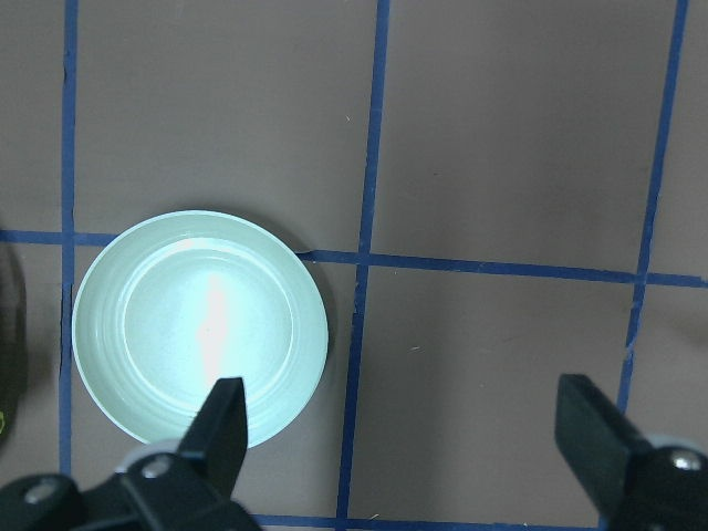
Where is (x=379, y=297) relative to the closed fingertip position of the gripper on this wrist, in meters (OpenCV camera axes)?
(0.003, -0.011, 0.275)

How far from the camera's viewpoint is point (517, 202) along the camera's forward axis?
43.0cm

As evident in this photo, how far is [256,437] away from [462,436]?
0.583ft

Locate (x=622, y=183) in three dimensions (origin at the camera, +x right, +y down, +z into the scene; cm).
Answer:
(21.7, -6.8, 43.2)

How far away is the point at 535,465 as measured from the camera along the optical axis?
46.0 centimetres

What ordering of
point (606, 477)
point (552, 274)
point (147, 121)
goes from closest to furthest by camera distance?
point (606, 477) < point (147, 121) < point (552, 274)

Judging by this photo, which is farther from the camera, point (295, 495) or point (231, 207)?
point (295, 495)

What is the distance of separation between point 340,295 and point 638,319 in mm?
260

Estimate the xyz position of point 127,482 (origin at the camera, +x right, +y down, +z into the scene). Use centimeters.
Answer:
(-4.4, 4.1, 9.6)

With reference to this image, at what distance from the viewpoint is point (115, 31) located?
0.398 meters

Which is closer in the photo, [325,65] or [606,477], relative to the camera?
[606,477]

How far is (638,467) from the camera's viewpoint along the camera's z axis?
4.19 inches

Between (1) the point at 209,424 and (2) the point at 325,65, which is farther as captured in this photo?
(2) the point at 325,65

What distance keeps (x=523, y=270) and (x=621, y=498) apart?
0.345 metres

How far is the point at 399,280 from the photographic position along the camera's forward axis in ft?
1.422

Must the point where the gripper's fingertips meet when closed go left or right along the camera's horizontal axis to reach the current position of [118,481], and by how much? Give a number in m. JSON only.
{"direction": "left", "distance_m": 0.058}

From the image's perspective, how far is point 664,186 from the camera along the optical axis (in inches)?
17.11

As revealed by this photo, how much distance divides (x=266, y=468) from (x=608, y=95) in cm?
42.6

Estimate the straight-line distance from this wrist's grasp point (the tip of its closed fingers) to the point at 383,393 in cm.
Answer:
29.5

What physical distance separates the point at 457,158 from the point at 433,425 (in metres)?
0.229

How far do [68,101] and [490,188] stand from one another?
1.126 feet

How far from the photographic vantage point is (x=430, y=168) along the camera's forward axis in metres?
0.423

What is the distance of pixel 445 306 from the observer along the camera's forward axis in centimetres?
43.8

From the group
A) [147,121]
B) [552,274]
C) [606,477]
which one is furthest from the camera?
[552,274]

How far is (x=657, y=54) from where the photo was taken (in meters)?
0.421

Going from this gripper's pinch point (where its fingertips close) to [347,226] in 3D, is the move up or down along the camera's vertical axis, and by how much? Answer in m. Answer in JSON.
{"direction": "up", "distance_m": 0.070}

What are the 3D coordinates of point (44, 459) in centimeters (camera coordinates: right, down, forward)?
(-27.2, 16.8, 44.0)
